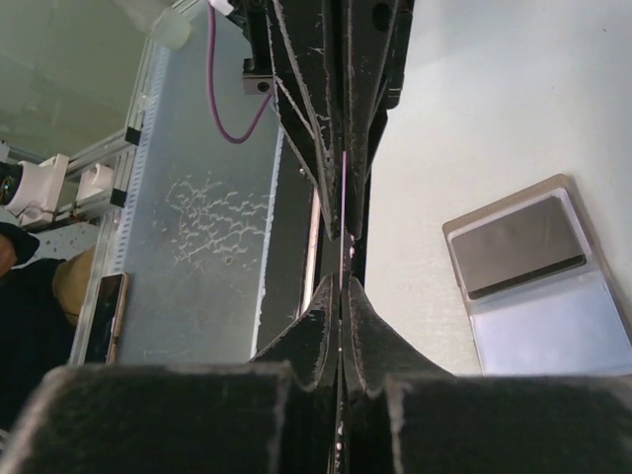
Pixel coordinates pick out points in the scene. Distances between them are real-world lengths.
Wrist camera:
Could you work out the distance between the point at (329, 84) and the point at (200, 41)? Tell me briefly. Estimated: 709 millimetres.
Which object lies further away from the lens, the point at (17, 207) or the point at (243, 48)? Tell me briefly. Looks like the point at (17, 207).
Please report the distance between the lens and the point at (15, 309). Answer in a sentence. That's 935 millimetres.
Work out how far the point at (533, 212) is from the camera's viewpoint. Tell me briefly. Looks like 309 millimetres.
How far does the point at (15, 309) sit from the point at (103, 405)? Answer in a sentence. It's about 1103 millimetres.
